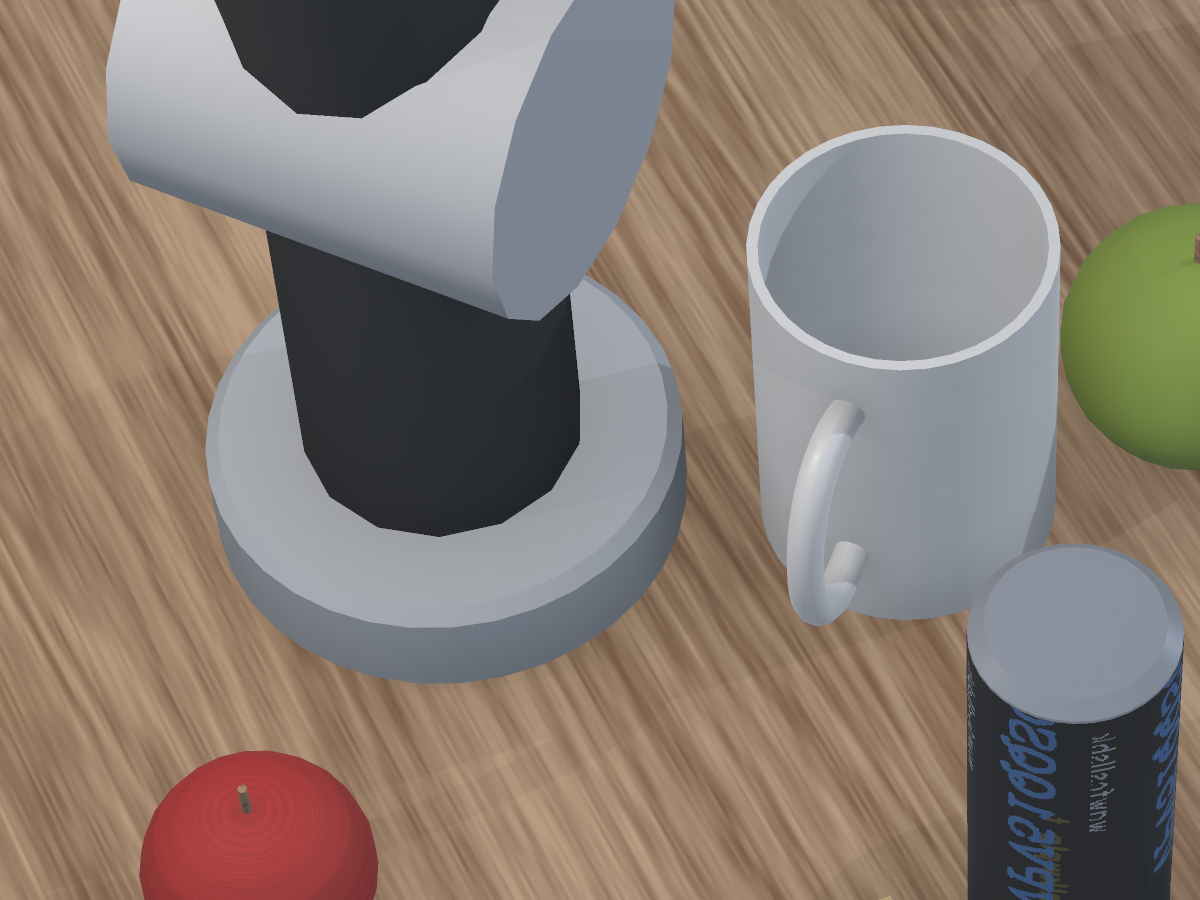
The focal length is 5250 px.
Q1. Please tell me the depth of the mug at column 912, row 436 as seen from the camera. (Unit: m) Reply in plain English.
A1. The mug at column 912, row 436 has a depth from the camera of 1.38 m.

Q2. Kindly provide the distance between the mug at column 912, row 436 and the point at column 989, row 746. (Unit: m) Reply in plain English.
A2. Between the mug at column 912, row 436 and the point at column 989, row 746, the distance is 0.11 m.

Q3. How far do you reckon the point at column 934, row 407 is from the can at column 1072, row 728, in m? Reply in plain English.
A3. The segment joining the point at column 934, row 407 and the can at column 1072, row 728 has a length of 0.13 m.

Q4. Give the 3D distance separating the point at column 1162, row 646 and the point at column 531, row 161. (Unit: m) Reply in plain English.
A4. Between the point at column 1162, row 646 and the point at column 531, row 161, the distance is 0.19 m.

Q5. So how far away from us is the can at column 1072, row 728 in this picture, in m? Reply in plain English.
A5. The estimated depth of the can at column 1072, row 728 from the camera is 1.27 m.

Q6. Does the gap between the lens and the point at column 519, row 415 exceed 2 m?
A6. No.

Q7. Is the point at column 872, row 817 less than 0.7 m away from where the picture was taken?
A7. No.

